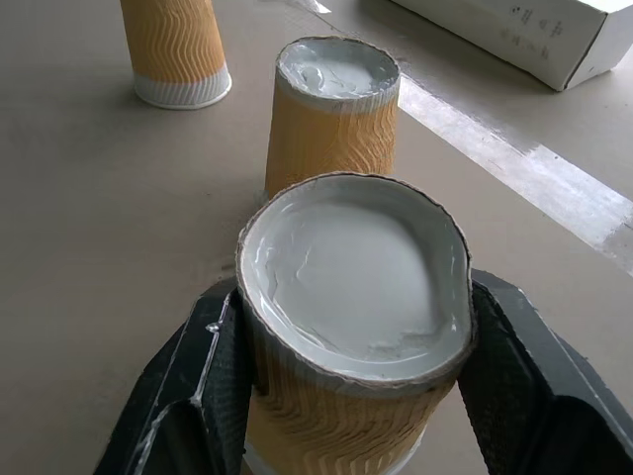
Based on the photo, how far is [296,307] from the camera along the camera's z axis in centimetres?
8.0

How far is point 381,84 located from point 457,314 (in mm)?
113

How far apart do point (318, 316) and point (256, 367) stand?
0.019m

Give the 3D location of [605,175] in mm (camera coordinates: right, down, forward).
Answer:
(195, -43, 256)

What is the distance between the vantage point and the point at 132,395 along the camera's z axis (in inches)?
2.44

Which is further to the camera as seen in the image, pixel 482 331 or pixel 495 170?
pixel 495 170

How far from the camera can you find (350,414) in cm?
7.6

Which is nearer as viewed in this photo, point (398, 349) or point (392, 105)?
point (398, 349)

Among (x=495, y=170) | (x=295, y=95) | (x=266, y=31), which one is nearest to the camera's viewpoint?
(x=295, y=95)

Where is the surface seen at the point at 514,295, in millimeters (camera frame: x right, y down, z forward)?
(41, 11, 78)

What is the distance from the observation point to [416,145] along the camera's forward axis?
268 millimetres

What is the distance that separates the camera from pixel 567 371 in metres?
0.060

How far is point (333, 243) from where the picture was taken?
0.092m

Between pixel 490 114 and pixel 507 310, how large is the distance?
26.8 centimetres

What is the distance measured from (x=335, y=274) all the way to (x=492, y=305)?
0.033 metres

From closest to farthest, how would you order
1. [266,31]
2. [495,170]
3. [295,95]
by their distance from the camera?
[295,95] → [495,170] → [266,31]

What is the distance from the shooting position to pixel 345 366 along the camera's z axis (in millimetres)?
72

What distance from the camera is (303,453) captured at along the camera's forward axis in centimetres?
9.4

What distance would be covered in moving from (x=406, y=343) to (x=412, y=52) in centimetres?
34.4

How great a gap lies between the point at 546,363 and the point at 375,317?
0.031 meters

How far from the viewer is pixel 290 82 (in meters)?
0.159

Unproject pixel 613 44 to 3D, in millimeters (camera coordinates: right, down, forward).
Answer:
(241, -157, 307)

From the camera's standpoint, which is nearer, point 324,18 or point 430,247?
point 430,247
